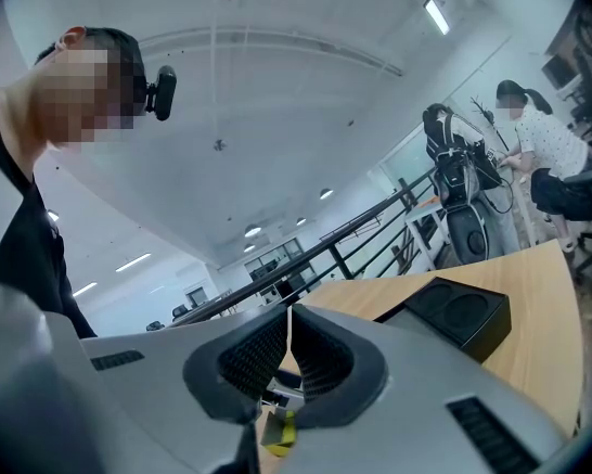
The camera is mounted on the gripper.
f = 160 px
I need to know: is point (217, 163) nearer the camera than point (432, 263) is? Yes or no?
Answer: no
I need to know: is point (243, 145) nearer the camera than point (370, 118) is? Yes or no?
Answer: yes
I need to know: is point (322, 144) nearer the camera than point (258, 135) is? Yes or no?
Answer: no
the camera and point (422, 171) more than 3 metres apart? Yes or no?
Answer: yes
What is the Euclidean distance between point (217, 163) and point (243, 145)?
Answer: roughly 0.70 metres
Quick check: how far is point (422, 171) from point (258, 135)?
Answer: roughly 5.79 metres
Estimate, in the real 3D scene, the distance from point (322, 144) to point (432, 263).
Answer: roughly 4.57 metres
